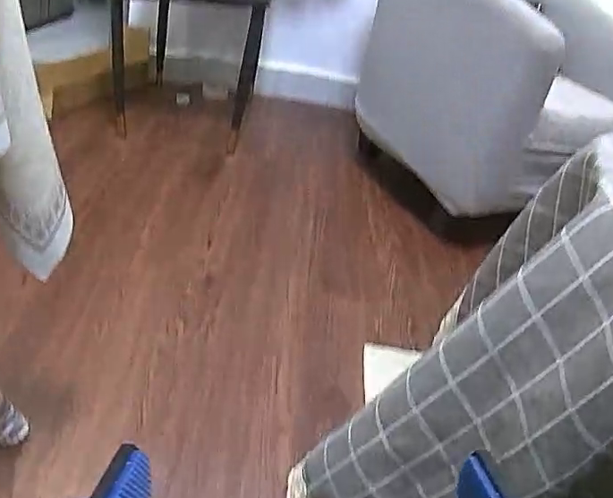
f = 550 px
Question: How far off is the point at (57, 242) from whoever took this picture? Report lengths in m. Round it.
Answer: 0.48 metres

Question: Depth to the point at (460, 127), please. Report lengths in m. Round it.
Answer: 1.09 metres

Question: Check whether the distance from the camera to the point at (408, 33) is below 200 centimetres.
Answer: yes

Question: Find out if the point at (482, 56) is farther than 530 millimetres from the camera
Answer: yes

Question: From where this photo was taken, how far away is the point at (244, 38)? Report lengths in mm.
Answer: 1683 millimetres

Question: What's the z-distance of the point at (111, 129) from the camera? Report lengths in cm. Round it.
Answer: 140 centimetres

